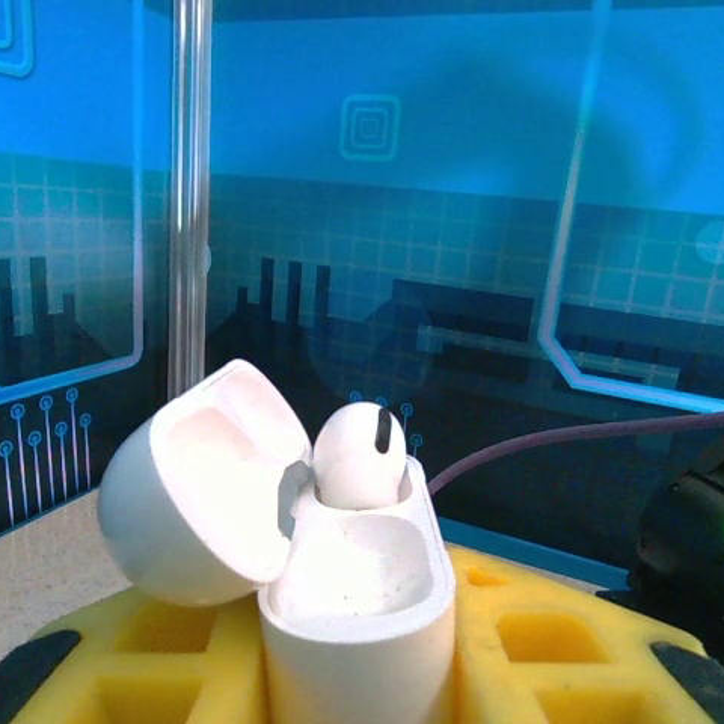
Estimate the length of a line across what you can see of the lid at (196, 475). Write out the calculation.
Actual size ≈ 2.1 cm
Endpoints: (156, 414), (267, 581)
Size in the image = sqrt((267 - 156)^2 + (581 - 414)^2) = 201 px
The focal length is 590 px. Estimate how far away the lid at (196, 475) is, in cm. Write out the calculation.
Depth = focal length * actual size / size in the image = 590 * 2.1 / 201 = 6.2 cm
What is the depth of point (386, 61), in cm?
68.6
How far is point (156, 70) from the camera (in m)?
0.745
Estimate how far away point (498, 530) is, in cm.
74.5
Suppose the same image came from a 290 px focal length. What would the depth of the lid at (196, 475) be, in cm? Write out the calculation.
Depth = focal length * actual size / size in the image = 290 * 2.1 / 201 = 3.0 cm
